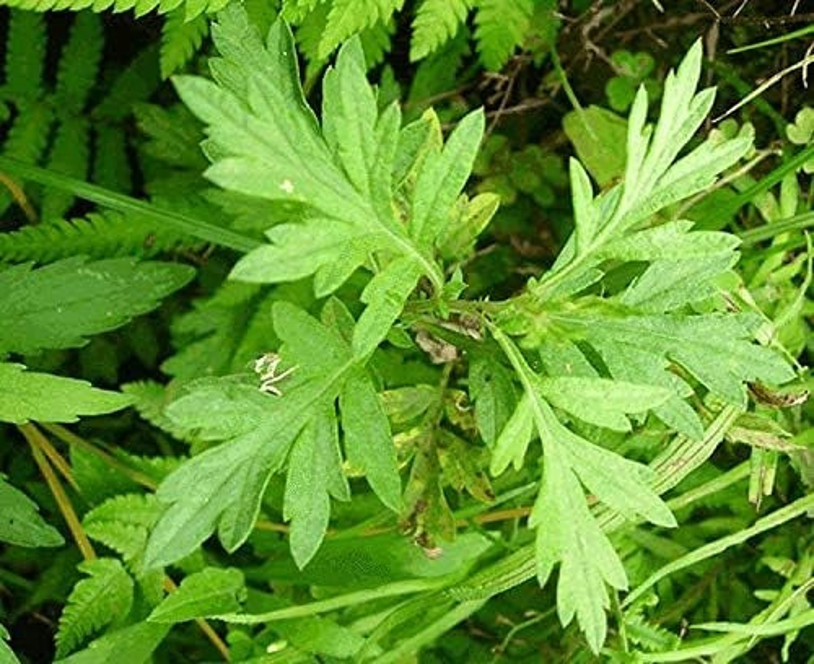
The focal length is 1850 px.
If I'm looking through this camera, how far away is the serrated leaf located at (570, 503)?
Approx. 48.9 centimeters.
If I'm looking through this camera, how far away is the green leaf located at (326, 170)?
Approx. 46.9 centimeters.
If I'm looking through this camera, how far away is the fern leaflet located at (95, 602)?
Approx. 60.2 centimeters.
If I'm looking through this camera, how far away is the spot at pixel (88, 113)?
Approx. 70.9 centimeters.
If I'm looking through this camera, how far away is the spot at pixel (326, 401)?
Approx. 49.3 centimeters.
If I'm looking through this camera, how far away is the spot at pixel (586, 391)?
Approx. 48.4 centimeters.
